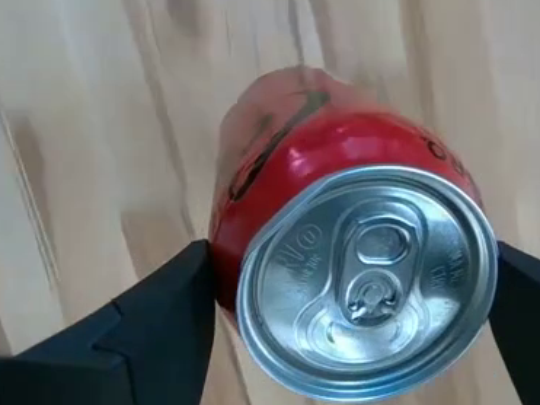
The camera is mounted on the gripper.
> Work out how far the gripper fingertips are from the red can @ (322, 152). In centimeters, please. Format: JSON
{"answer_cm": 3.4}
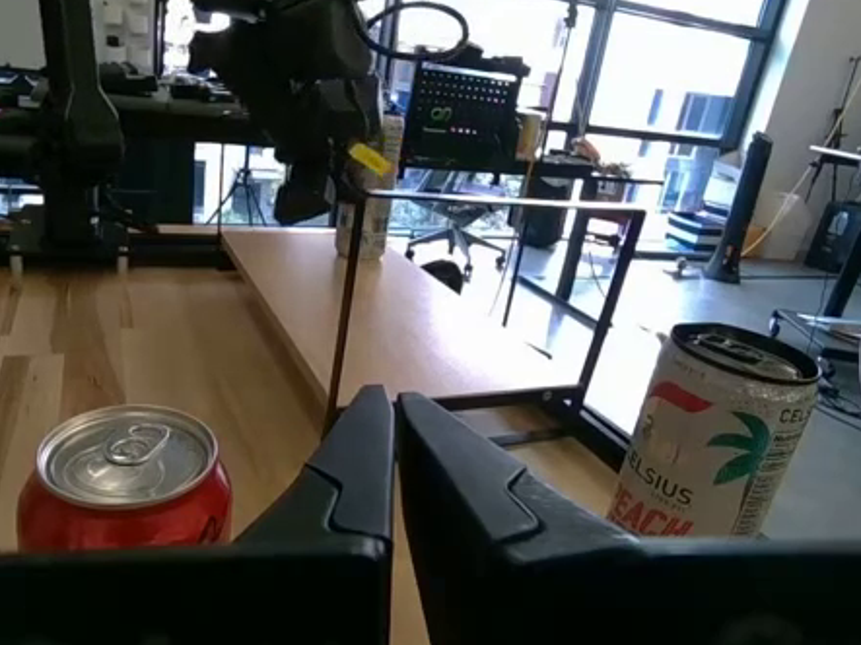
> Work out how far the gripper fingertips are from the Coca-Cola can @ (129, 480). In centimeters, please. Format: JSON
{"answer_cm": 10.9}
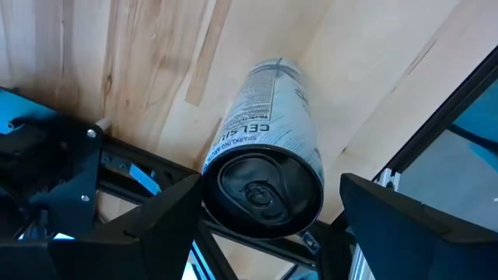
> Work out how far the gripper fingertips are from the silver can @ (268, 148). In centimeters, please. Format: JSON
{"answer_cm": 2.0}
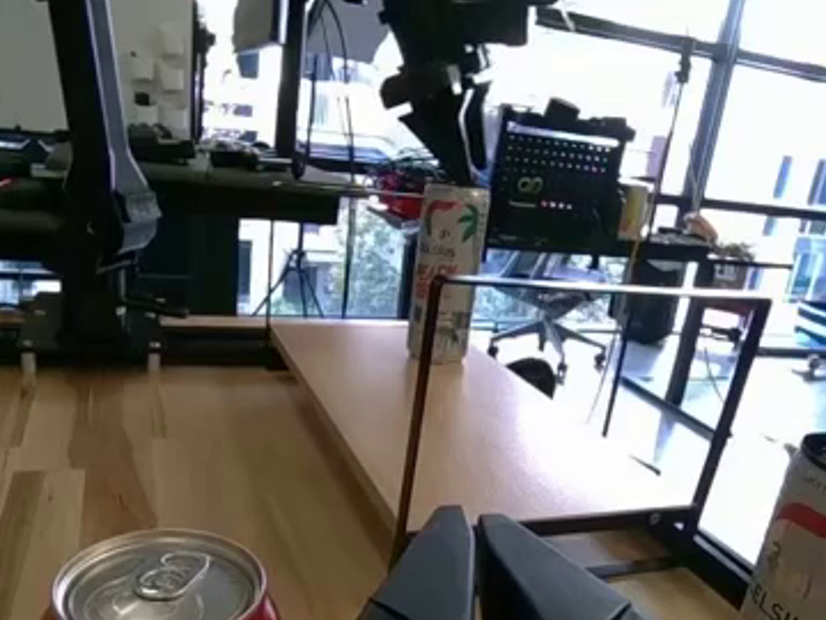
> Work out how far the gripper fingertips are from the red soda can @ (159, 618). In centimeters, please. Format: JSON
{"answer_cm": 11.0}
